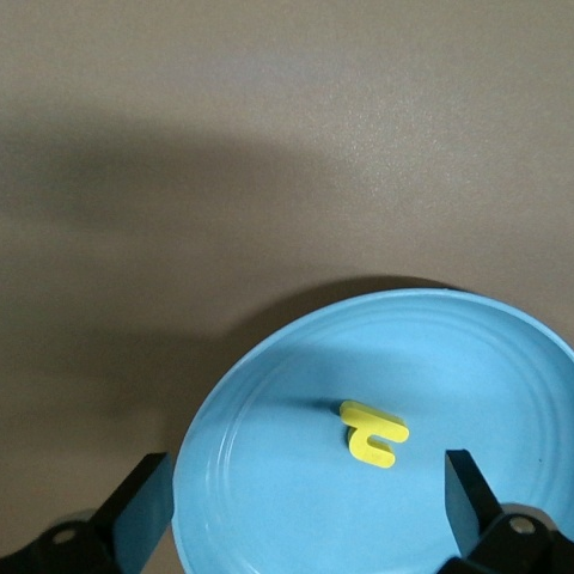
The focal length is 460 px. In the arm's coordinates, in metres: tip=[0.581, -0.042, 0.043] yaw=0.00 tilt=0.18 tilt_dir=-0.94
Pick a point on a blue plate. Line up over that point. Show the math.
Blue plate: pixel (274, 496)
Going straight down, the gripper lands at: (303, 399)
Gap right in the image: about -0.016 m
Gap up in the image: about -0.048 m
Image right, in the arm's axes = (cos(yaw), sin(yaw)) = (cos(0.00), sin(0.00)) = (1.000, 0.000)
Image up, in the arm's axes = (-sin(yaw), cos(yaw)) = (0.000, 1.000)
Move = gap right * image right + gap up * image up = -0.016 * (1.000, 0.000) + (-0.048) * (0.000, 1.000) = (-0.016, -0.048) m
Target = tip + move = (0.581, -0.042) + (-0.016, -0.048) = (0.565, -0.090) m
Length of the move = sqrt((-0.016)^2 + (-0.048)^2) = 0.051 m
Lined up to begin with (within 0.02 m)? 0.051 >= 0.02, so no
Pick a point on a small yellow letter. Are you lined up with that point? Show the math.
Small yellow letter: pixel (367, 423)
Going straight down, the gripper lands at: (303, 399)
Gap right in the image: about 0.027 m
Gap up in the image: about -0.010 m
Image right, in the arm's axes = (cos(yaw), sin(yaw)) = (cos(0.00), sin(0.00)) = (1.000, 0.000)
Image up, in the arm's axes = (-sin(yaw), cos(yaw)) = (0.000, 1.000)
Move = gap right * image right + gap up * image up = 0.027 * (1.000, 0.000) + (-0.010) * (0.000, 1.000) = (0.027, -0.010) m
Target = tip + move = (0.581, -0.042) + (0.027, -0.010) = (0.608, -0.052) m
Length of the move = sqrt(0.027^2 + (-0.010)^2) = 0.029 m
Lined up (within 0.02 m)? 0.029 >= 0.02, so no
